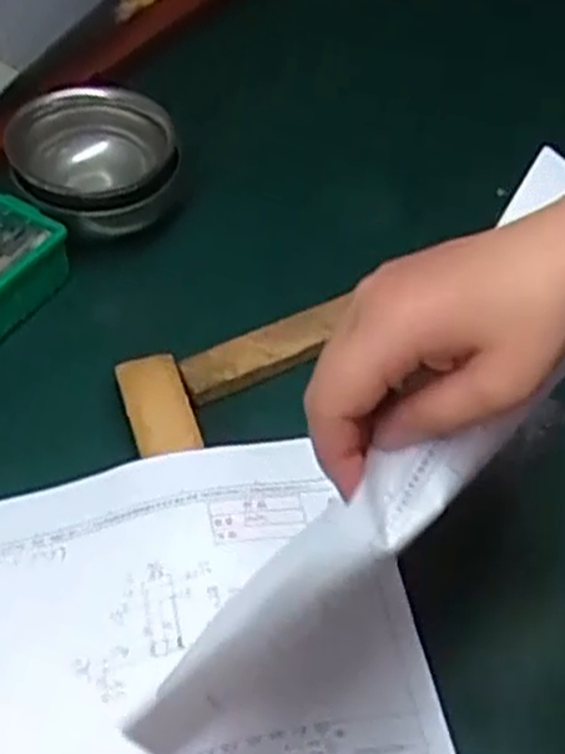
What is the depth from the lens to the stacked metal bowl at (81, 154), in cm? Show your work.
Edges: (4, 154), (180, 154)
Actual size parallel to the image plane ≈ 14.0 cm
Apparent size = 180 − 4 = 176 px
Focal length ≈ 920 px
Depth = focal length × actual size / apparent size = 920 × 14.0 / 176 = 73.2 cm
